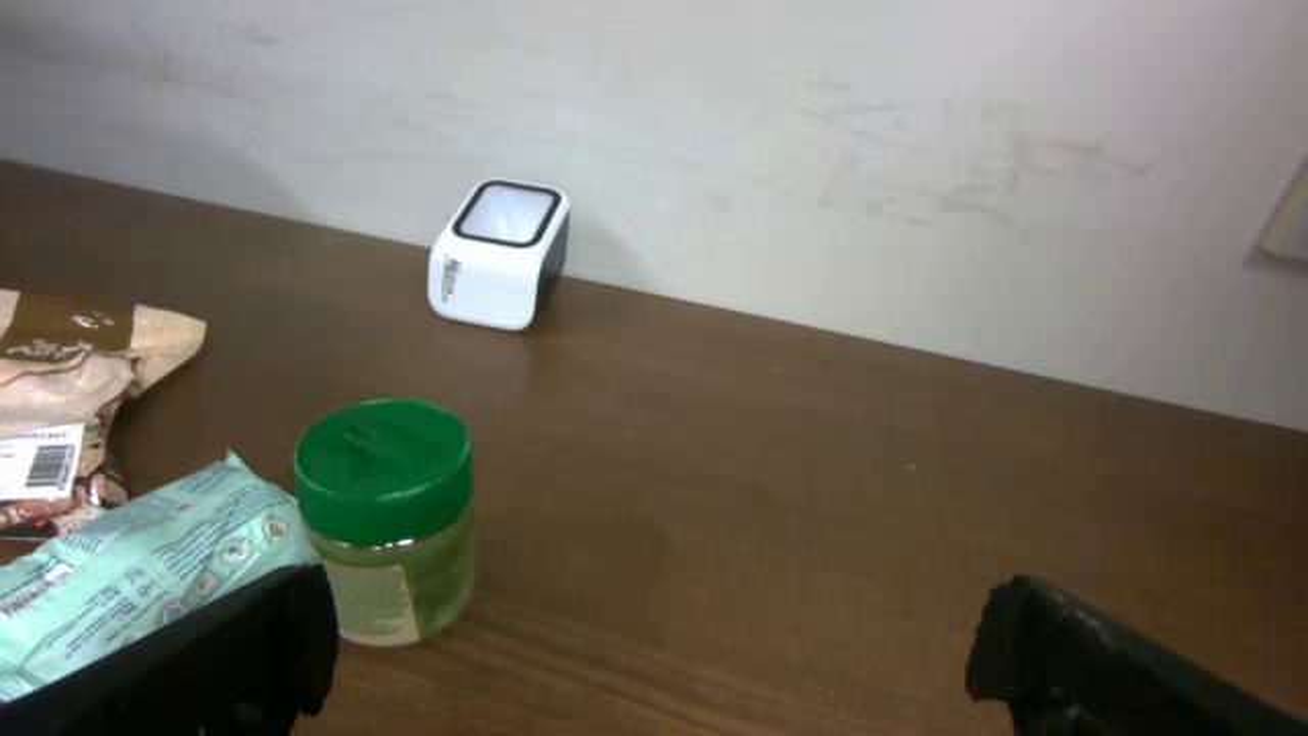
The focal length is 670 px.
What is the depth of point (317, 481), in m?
0.239
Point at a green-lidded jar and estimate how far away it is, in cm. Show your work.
Location: (383, 452)
Edge pixels: (381, 401), (389, 645)
Span in the image = √((389 - 381)² + (645 - 401)²) = 244 px
Actual span ≈ 10.0 cm
Depth = focal length · actual span / span in the image = 670 · 10.0 / 244 = 27.5 cm
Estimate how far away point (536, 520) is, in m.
0.357
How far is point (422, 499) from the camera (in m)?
0.244
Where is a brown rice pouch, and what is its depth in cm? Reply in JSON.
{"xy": [88, 348], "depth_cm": 41.3}
